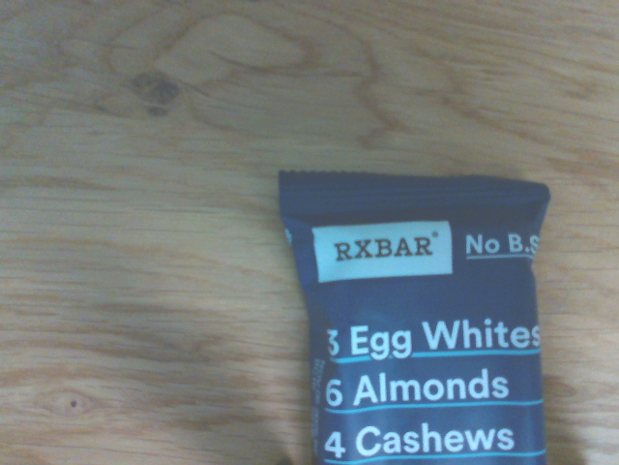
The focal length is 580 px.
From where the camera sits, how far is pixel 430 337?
0.448 ft

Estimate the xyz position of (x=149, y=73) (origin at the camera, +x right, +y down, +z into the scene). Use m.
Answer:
(-0.042, -0.042, 0.155)

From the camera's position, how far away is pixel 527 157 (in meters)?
0.15

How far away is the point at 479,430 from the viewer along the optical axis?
5.34 inches

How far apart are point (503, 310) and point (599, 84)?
0.07m

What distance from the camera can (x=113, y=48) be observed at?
6.09 inches

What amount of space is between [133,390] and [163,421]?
0.01m

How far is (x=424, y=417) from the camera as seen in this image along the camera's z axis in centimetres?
13.6

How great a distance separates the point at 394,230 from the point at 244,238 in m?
0.04

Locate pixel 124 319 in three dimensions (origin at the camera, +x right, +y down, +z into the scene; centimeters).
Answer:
(-4.8, 2.2, 15.2)

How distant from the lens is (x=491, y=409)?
13.6 centimetres

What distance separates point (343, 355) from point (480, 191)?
2.07 inches

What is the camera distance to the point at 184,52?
0.509 ft

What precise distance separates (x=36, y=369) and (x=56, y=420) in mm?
14

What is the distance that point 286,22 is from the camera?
0.16 m

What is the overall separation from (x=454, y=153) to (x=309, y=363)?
0.07m

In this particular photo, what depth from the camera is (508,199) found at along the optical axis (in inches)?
5.69

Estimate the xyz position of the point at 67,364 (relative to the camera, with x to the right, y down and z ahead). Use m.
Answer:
(-0.062, 0.033, 0.152)
